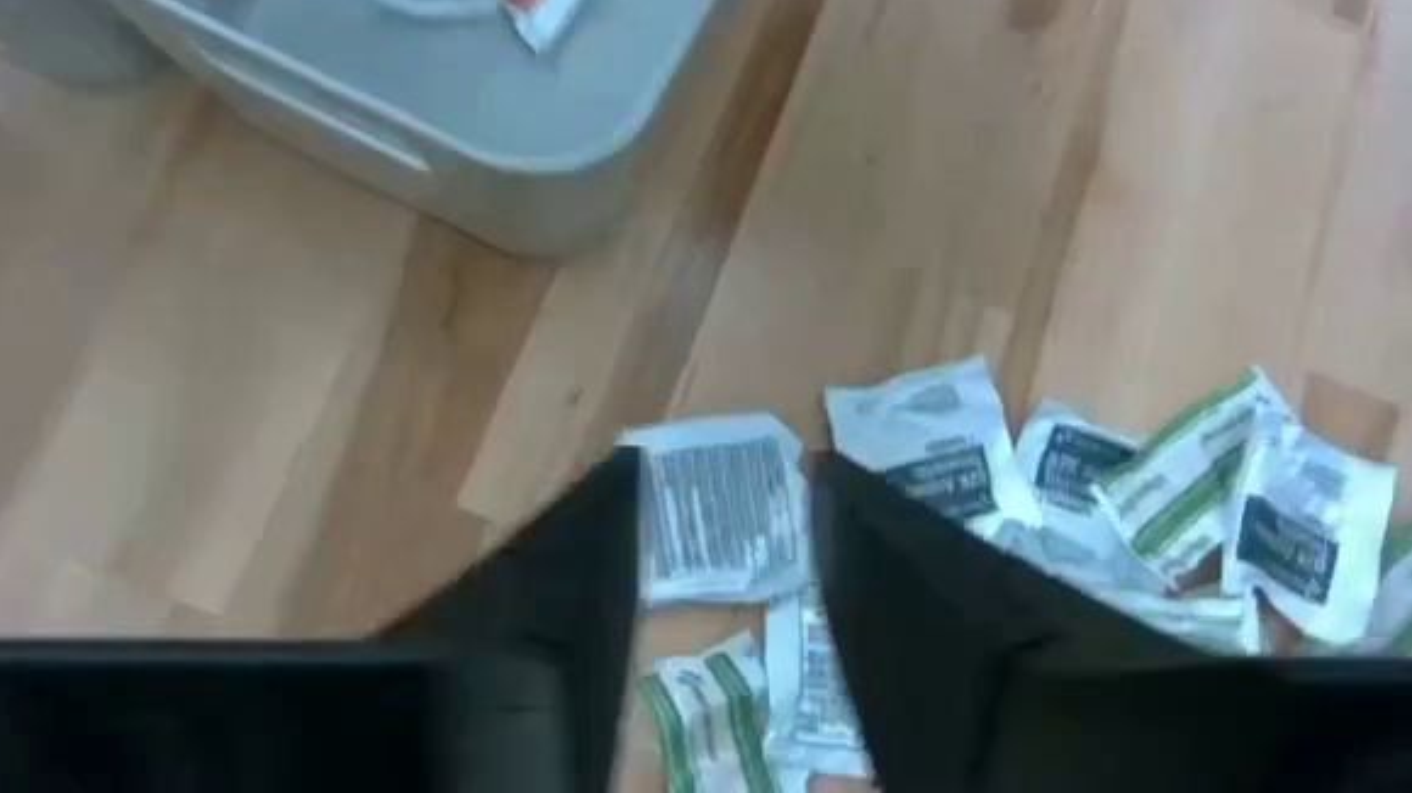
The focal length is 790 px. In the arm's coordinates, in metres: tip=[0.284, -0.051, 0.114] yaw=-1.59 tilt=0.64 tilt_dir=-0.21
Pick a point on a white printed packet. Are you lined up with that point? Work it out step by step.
White printed packet: pixel (712, 509)
Spot straight below the gripper: (640, 543)
Error right in the image ≈ 0.020 m
Error up in the image ≈ 0.008 m
Image right, in the arm's axes = (cos(yaw), sin(yaw)) = (cos(-1.59), sin(-1.59)) = (-0.019, -1.000)
Image up, in the arm's axes = (-sin(yaw), cos(yaw)) = (1.000, -0.019)
Move = error right · image right + error up · image up = 0.020 · (-0.019, -1.000) + 0.008 · (1.000, -0.019) = (0.008, -0.020) m
Goal = tip + move = (0.284, -0.051) + (0.008, -0.020) = (0.292, -0.071) m
Length of the move = √(0.008² + (-0.020)²) = 0.022 m
Lined up (within 0.02 m)? 0.022 ≥ 0.02, so no
